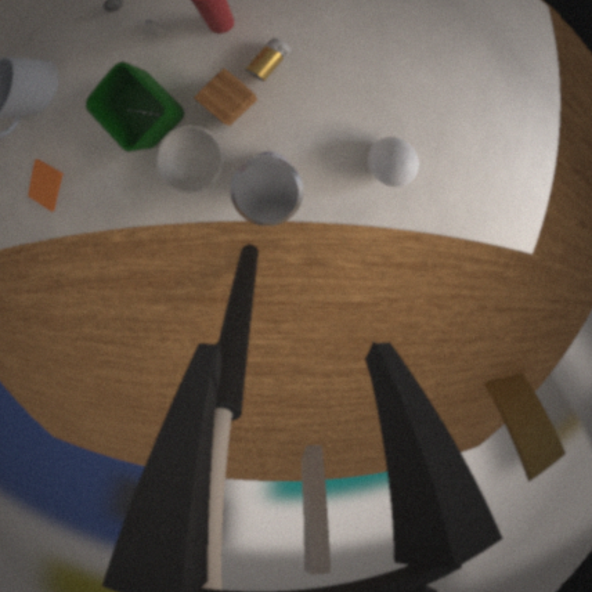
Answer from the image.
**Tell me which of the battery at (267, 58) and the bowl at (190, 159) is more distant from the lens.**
bowl

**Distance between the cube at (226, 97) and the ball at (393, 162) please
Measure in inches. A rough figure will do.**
7

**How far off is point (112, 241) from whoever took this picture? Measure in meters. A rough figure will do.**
1.11

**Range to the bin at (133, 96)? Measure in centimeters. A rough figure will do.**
20

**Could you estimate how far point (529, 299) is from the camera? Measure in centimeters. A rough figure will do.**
160

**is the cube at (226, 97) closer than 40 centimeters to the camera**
yes

